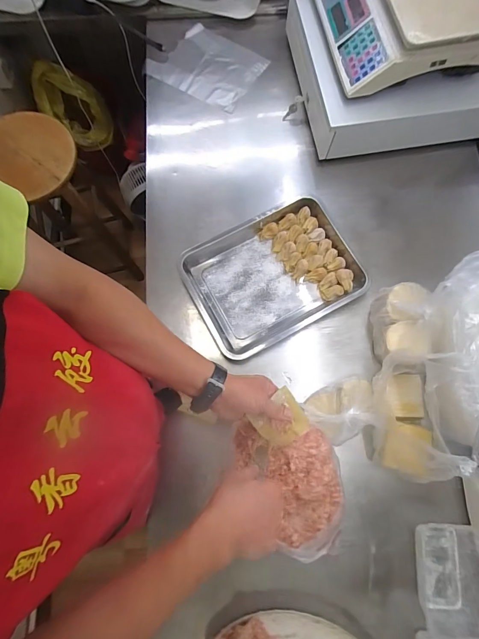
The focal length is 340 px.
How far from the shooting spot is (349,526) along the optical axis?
0.63 meters

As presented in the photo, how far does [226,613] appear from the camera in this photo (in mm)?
588

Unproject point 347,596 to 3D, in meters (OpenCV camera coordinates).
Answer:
(0.191, 0.489, 0.604)

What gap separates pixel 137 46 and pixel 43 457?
103.6cm

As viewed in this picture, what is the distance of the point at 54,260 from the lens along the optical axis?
37.8 centimetres

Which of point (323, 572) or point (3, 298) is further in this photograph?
point (323, 572)

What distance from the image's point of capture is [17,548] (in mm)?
270

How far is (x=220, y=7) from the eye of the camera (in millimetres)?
863

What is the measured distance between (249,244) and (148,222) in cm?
24.2

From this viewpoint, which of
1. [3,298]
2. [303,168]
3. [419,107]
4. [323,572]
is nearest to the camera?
[3,298]

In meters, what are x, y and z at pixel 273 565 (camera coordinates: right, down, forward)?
(0.062, 0.444, 0.618)

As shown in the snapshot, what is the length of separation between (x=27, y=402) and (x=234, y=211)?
0.64 metres

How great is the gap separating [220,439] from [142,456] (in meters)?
0.26

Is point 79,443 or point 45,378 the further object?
point 79,443

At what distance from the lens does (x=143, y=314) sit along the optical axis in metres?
0.45

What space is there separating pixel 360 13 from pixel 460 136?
0.34 m

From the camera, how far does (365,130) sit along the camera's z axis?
0.72m

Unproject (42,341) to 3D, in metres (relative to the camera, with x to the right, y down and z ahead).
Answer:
(-0.176, 0.020, 0.306)

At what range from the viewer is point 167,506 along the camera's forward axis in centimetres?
64.0

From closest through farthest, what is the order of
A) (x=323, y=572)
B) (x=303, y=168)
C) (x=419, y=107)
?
(x=323, y=572), (x=419, y=107), (x=303, y=168)

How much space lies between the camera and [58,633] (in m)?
0.30

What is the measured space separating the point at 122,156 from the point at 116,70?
12.81 inches
